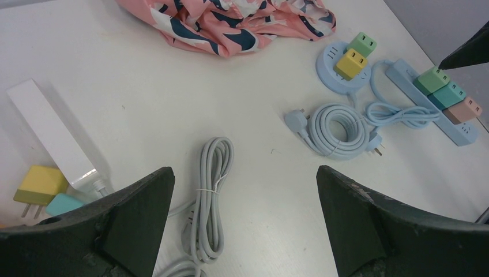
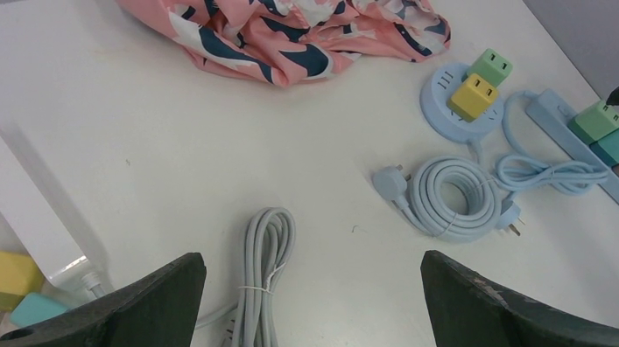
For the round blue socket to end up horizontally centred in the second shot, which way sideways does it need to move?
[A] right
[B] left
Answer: B
